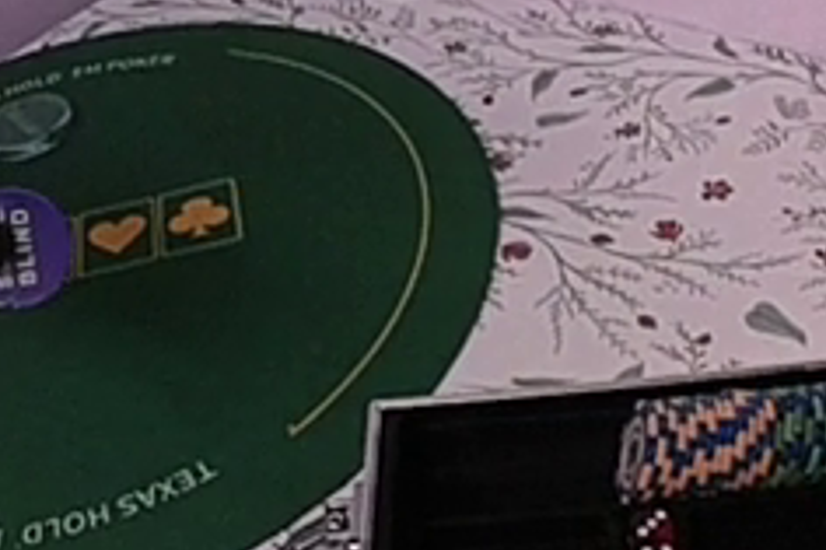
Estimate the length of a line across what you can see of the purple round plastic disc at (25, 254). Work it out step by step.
Physical span ≈ 4.5 cm
Endpoints: (15, 307), (38, 193)
Span in pixels = √((38 - 15)² + (307 - 193)²) = 116 px
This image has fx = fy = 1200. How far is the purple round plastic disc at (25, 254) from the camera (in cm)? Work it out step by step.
Depth = focal length · physical span / span in pixels = 1200 · 4.5 / 116 = 46.6 cm
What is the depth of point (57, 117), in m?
0.731
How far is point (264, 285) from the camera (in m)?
0.577
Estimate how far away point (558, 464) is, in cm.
45.2
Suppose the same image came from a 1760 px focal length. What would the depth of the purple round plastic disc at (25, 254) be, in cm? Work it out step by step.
Depth = focal length · physical span / span in pixels = 1760 · 4.5 / 116 = 68.3 cm
